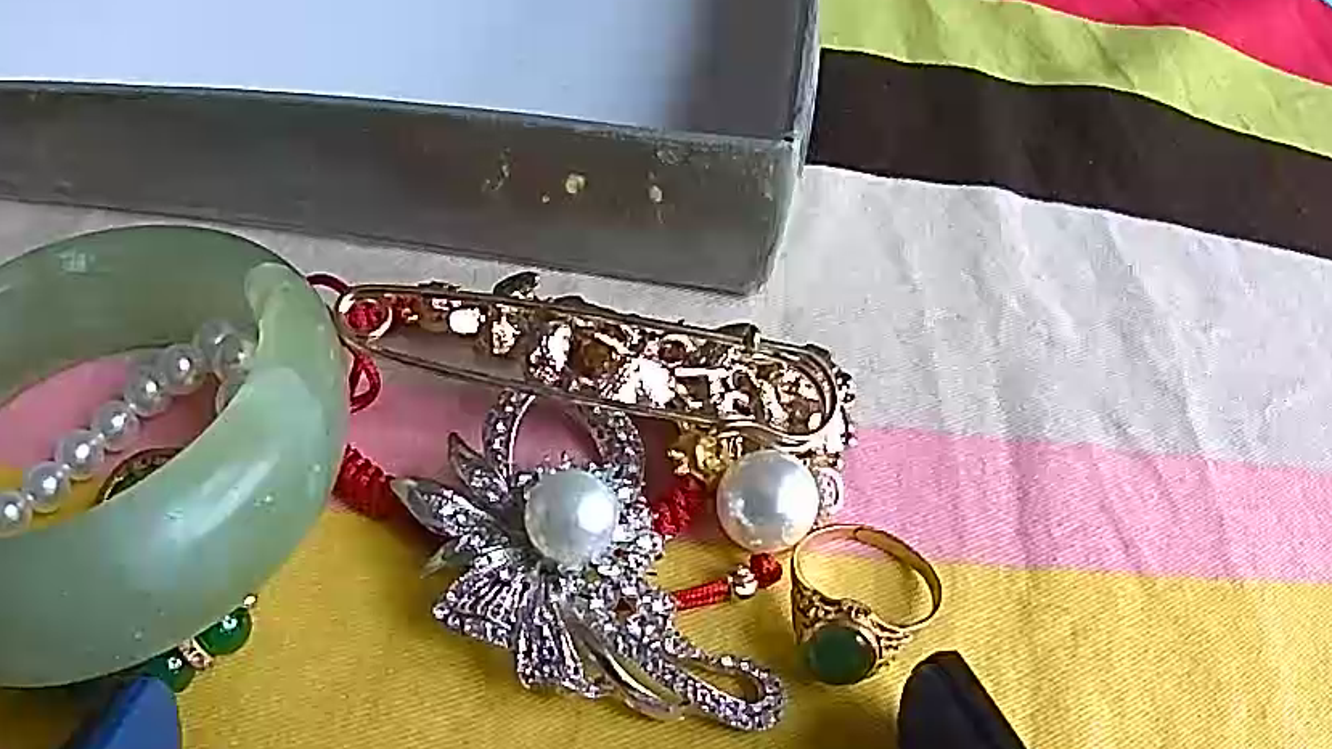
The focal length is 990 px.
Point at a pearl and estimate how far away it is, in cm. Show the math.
Location: (764, 497)
Endpoints: (715, 500), (820, 500)
Apparent size = 820 - 715 = 105 px
Real size ~ 1.4 cm
Distance from the camera = focal length * real size / apparent size = 990 * 1.4 / 105 = 13.2 cm
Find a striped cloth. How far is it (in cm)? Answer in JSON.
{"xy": [1291, 425], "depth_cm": 14.3}
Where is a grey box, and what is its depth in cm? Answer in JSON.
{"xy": [424, 12], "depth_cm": 21.3}
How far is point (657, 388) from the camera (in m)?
0.13
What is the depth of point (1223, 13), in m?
0.23
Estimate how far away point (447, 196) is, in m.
0.15
